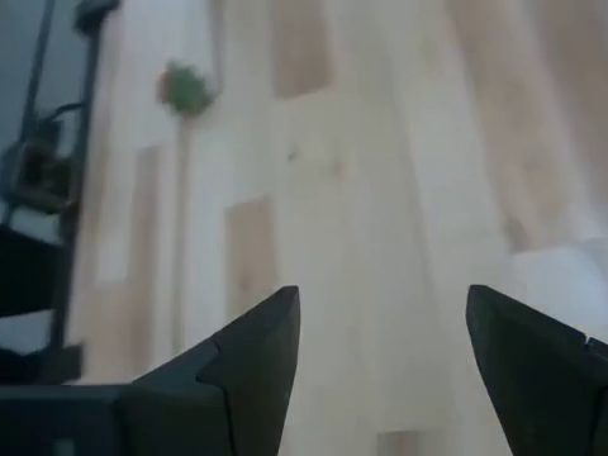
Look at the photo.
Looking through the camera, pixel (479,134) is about 9.3 inches away.
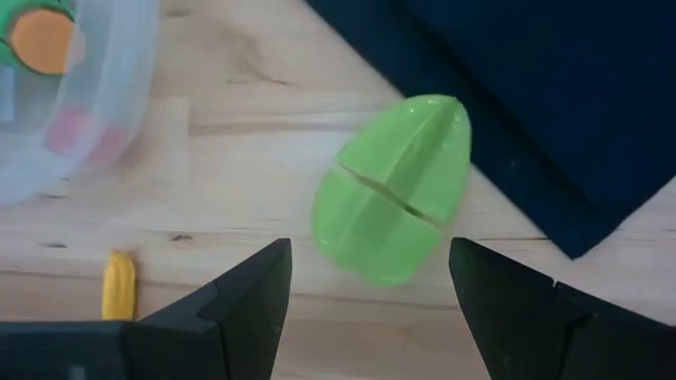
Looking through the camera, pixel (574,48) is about 5.4 inches away.
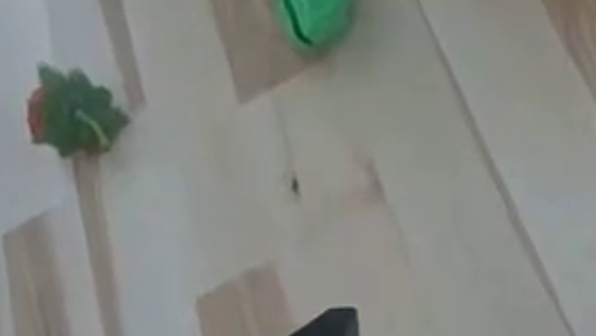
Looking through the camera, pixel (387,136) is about 11.7 inches away.
